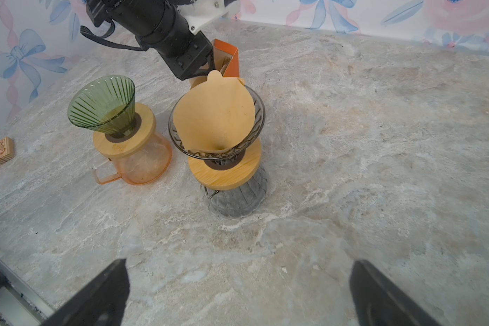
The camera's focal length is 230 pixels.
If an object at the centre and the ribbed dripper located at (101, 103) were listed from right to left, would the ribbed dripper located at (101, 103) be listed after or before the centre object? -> After.
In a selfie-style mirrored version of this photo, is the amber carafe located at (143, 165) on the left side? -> No.
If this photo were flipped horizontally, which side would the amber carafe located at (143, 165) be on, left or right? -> Right.
